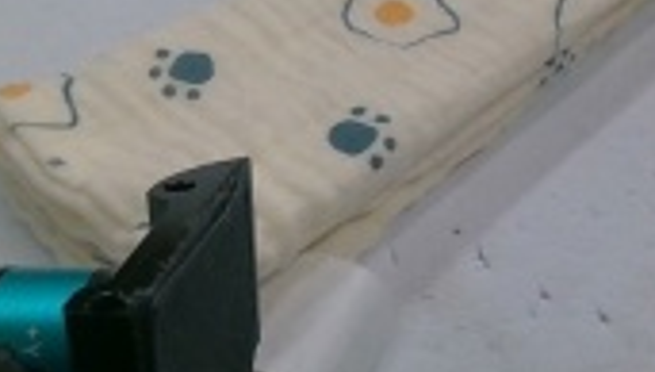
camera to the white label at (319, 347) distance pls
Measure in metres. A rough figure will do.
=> around 0.17 metres
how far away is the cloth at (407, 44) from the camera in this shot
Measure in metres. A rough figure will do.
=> around 0.20 metres
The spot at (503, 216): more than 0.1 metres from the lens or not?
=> yes
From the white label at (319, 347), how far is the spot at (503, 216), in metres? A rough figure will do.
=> around 0.06 metres
